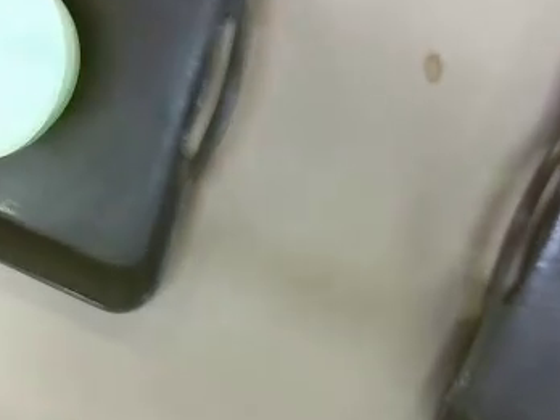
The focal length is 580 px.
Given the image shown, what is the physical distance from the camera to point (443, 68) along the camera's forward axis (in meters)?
0.305

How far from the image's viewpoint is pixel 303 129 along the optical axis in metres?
0.325

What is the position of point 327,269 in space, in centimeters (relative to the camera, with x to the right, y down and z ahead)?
(2.8, 3.4, 33.6)

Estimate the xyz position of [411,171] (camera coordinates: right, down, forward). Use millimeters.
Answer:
(72, -22, 318)

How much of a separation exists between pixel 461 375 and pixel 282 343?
10.9 centimetres

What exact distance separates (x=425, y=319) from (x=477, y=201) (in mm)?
74

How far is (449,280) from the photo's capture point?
0.324 m

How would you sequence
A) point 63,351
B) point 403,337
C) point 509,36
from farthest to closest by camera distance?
point 63,351 → point 403,337 → point 509,36

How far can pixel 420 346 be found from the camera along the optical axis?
33.4cm

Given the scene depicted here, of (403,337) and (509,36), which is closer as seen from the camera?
(509,36)

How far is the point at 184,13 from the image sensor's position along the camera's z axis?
32.1 centimetres

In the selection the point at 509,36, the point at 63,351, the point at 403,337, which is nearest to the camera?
the point at 509,36

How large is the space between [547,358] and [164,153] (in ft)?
0.841

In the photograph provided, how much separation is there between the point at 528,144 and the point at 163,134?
20.6 centimetres

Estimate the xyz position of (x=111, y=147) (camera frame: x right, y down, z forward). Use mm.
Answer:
(-100, -39, 342)

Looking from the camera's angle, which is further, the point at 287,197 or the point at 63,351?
the point at 63,351

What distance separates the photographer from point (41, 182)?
0.355 m

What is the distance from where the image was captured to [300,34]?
1.035ft

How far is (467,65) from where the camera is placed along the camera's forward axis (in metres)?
0.302

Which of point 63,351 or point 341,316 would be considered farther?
point 63,351

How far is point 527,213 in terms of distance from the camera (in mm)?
308

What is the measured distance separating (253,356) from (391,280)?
0.322 ft

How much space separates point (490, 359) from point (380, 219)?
10.6 centimetres
